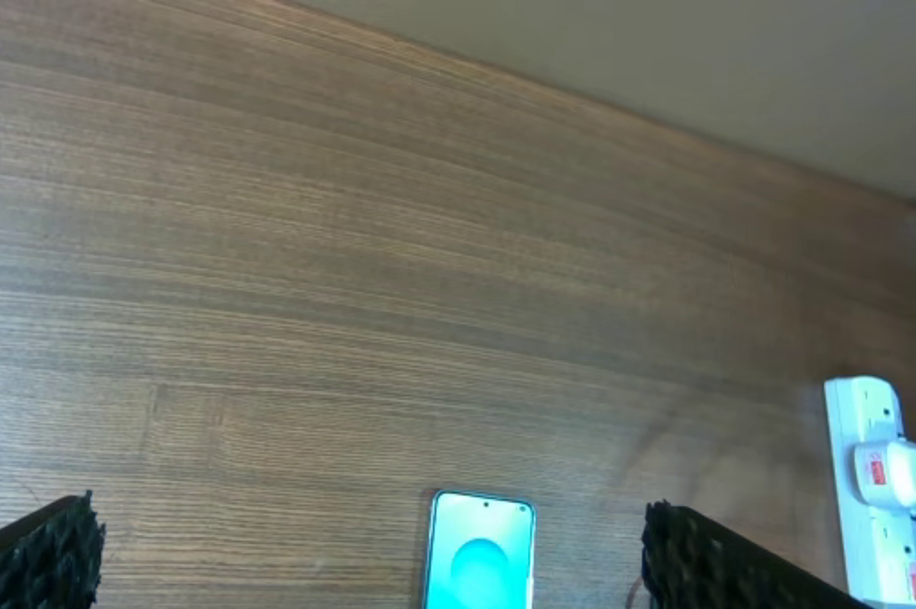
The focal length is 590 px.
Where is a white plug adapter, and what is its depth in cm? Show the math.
Pixel: (900, 476)
Endpoints: (904, 440), (904, 512)
Apparent size = 512 − 440 = 72 px
True size ≈ 5.3 cm
Distance from the camera = focal length × true size / apparent size = 590 × 5.3 / 72 = 43.4 cm
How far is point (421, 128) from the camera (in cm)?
43.5
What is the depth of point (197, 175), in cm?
37.1
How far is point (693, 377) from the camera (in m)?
0.460
